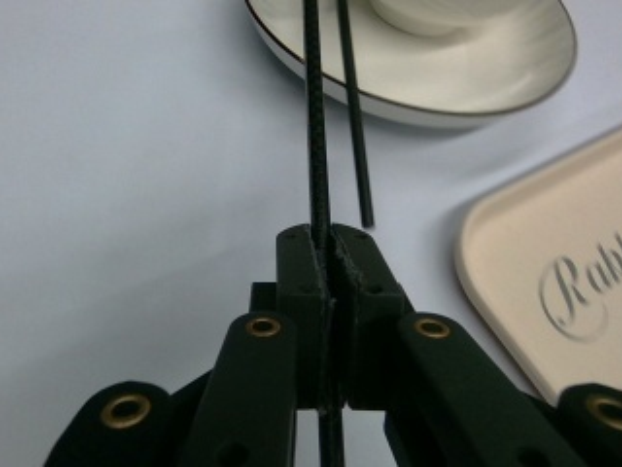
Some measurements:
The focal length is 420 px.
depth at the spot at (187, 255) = 17 centimeters
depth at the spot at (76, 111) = 19 centimeters
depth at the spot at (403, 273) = 18 centimeters
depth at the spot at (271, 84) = 22 centimeters
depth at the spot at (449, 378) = 6 centimeters
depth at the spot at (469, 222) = 19 centimeters
